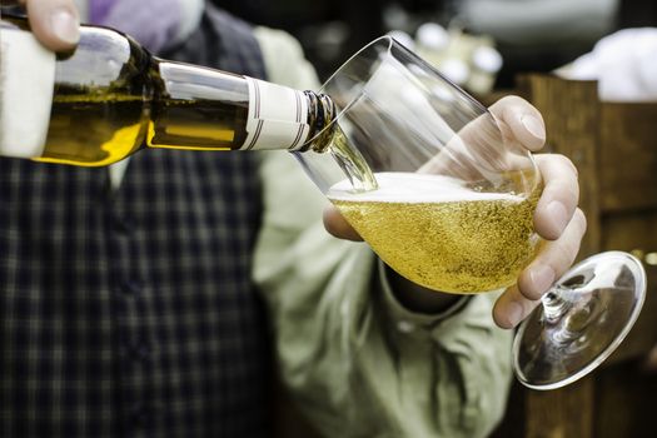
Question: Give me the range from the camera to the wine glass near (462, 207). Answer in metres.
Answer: 0.434

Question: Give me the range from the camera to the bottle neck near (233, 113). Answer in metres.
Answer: 0.438

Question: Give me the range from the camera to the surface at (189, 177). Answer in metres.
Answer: 0.715

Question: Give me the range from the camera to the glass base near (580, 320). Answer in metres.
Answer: 0.502

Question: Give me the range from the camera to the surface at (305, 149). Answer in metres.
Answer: 0.448

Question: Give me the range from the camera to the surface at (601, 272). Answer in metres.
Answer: 0.502

